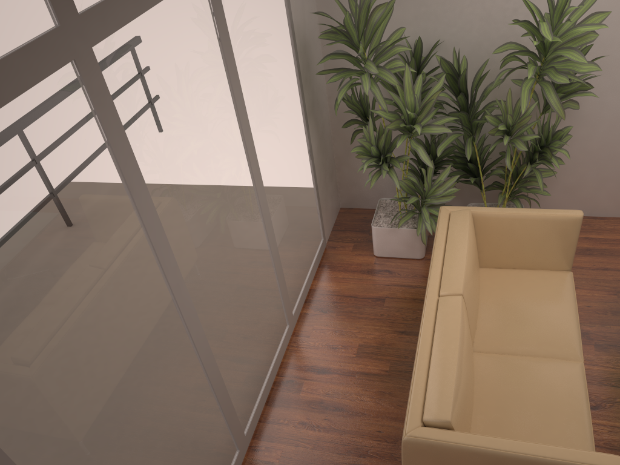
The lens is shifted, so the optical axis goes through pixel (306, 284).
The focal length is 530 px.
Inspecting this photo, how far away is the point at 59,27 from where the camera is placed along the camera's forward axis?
5.21 ft

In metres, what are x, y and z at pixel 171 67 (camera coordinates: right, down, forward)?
(-0.55, -0.88, 2.18)

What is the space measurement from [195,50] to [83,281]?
3.93 ft

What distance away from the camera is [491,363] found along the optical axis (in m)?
3.01

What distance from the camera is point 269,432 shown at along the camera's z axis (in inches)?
132

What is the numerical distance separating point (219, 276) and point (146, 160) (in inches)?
32.3

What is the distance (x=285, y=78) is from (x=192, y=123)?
4.19ft

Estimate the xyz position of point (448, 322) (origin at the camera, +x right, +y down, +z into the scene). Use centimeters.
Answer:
(72, 19, 271)

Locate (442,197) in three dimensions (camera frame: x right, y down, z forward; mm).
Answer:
(995, -635, 3884)

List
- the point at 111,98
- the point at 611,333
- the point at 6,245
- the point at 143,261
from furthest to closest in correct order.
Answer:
1. the point at 611,333
2. the point at 143,261
3. the point at 111,98
4. the point at 6,245

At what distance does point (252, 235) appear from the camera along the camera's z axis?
3.11 m

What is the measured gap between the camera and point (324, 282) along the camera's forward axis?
171 inches

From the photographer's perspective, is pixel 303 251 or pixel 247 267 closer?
pixel 247 267

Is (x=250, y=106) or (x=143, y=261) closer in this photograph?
(x=143, y=261)

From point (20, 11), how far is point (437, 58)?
288 centimetres

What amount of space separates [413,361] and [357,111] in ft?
5.98

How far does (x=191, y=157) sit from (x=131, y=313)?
2.54 feet

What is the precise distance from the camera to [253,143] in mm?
3010

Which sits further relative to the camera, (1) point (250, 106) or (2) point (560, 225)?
(2) point (560, 225)

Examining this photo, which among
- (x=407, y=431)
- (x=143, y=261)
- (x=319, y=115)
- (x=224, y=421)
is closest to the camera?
(x=143, y=261)

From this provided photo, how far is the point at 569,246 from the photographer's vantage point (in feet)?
11.1

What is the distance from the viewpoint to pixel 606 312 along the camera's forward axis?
3688 mm

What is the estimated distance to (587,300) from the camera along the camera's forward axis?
379cm
